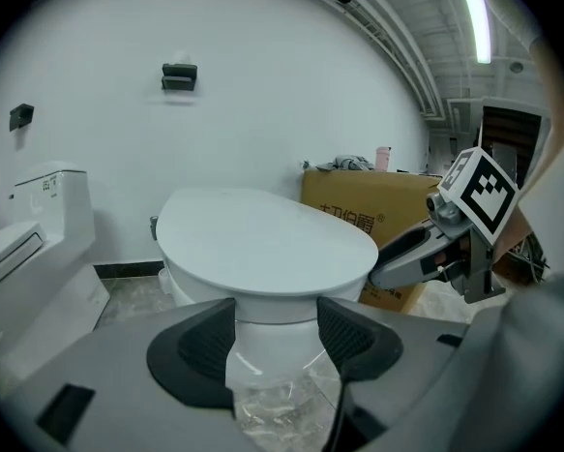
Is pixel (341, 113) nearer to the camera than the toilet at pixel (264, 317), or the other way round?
toilet at pixel (264, 317)
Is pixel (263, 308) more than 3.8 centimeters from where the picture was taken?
yes
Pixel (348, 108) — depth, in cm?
102.0
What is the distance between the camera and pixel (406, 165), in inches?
75.1
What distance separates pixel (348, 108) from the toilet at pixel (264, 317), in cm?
155.3
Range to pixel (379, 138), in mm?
1340
